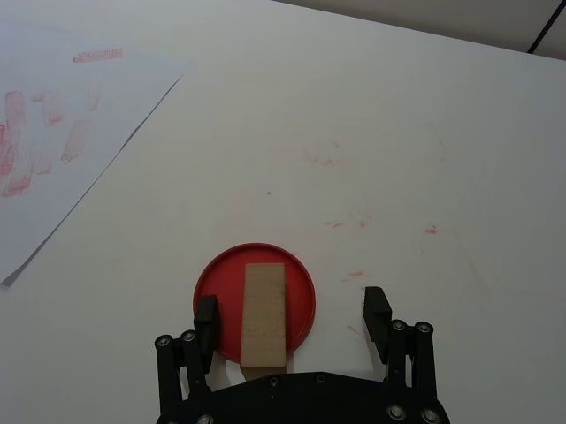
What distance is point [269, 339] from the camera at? Approximately 6.3 inches
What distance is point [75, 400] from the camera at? Approximately 6.7 inches
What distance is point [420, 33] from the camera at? Approximately 12.6 inches
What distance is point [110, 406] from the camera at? Approximately 6.7 inches
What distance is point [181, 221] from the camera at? Approximately 8.9 inches
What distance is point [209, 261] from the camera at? Approximately 8.3 inches
